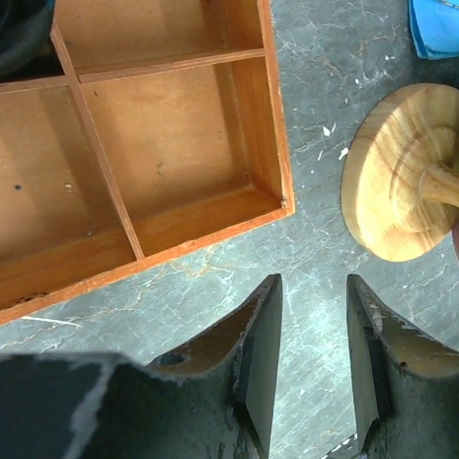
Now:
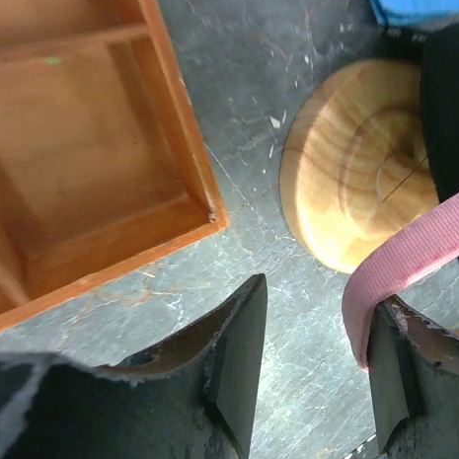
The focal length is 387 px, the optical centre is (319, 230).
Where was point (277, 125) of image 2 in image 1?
[328, 134]
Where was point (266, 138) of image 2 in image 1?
[317, 144]
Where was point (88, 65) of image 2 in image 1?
[196, 72]
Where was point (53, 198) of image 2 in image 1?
[153, 178]
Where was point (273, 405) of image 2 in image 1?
[291, 382]
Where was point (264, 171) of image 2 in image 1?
[312, 171]
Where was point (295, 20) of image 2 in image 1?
[352, 48]
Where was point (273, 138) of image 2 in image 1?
[323, 144]
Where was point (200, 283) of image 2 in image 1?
[249, 263]
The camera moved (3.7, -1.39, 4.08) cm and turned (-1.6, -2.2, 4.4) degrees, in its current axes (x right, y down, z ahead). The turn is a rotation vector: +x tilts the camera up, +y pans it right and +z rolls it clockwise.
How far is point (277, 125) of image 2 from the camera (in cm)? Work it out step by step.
Same point in image 1: (328, 134)
Lens distortion: small
Without the rotation = (328, 134) rotated by (1.6, 2.2, -4.4) degrees = (335, 121)
Disparity in x = 335 - 277 = 58 px
Pixels from centre = 335 - 319 = 16 px
Depth = (focal length * move right - pixels from centre * move ahead) / disparity = (387 * 3.7 - 16 * 4.08) / 58 = (1431.9 - 65.28) / 58 = 1366.62 / 58 = 23.6 cm
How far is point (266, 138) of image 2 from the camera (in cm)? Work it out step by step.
Same point in image 1: (317, 144)
Lens distortion: small
Without the rotation = (317, 144) rotated by (1.6, 2.2, -4.4) degrees = (325, 132)
Disparity in x = 325 - 266 = 59 px
Pixels from centre = 325 - 319 = 6 px
Depth = (focal length * move right - pixels from centre * move ahead) / disparity = (387 * 3.7 - 6 * 4.08) / 59 = (1431.9 - 24.48) / 59 = 1407.42 / 59 = 23.9 cm
